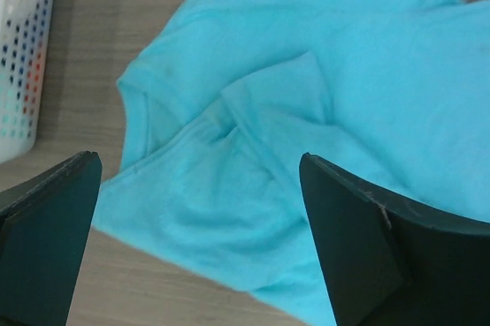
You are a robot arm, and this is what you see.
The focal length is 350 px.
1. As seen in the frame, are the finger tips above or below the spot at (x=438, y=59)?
below
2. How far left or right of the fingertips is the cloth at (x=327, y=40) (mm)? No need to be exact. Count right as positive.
+104
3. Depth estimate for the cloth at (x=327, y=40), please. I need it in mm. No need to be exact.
286
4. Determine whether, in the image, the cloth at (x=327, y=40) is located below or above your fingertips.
above
